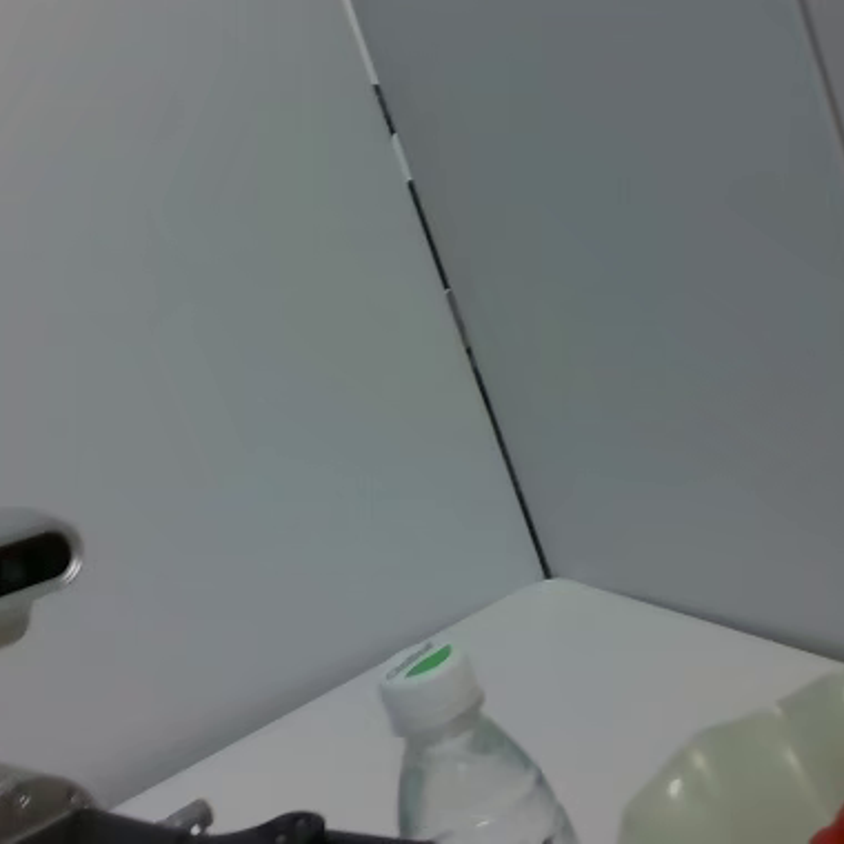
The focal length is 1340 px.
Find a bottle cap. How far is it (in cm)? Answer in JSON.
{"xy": [427, 682], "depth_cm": 44.1}
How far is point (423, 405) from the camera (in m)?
0.979
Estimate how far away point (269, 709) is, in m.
0.938
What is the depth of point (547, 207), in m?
0.836
